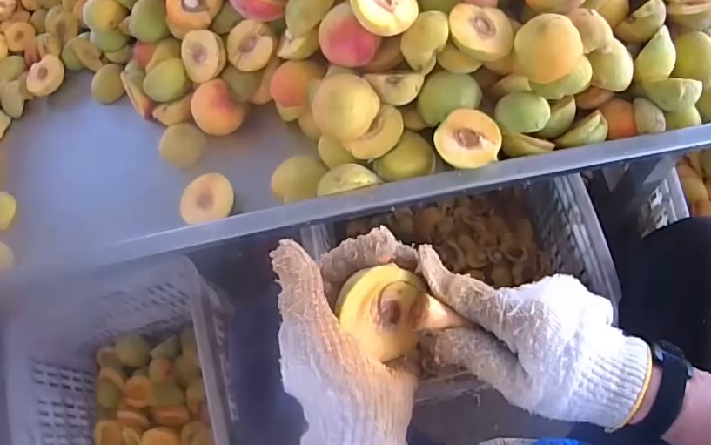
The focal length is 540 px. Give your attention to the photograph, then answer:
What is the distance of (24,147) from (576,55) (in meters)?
0.708

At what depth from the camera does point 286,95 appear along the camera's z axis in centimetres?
54.9

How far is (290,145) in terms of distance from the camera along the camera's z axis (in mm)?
634

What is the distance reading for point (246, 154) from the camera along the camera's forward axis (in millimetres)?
615

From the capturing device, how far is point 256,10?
20.12 inches

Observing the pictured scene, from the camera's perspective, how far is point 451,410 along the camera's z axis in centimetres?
82.0

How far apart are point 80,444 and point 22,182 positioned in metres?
0.447

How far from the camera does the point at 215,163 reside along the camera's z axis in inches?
23.49

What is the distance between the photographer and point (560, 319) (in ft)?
0.971

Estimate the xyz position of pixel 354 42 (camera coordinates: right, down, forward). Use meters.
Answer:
(0.000, -0.168, 0.479)

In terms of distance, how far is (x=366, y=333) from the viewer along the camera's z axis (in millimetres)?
316

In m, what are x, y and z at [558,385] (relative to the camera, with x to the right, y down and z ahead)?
(0.120, 0.094, 0.288)

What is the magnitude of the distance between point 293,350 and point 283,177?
0.269 m

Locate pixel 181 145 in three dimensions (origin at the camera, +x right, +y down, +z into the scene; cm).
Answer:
(-19.7, -8.9, 58.4)

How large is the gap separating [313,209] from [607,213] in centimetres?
54.5

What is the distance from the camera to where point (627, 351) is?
0.995 ft
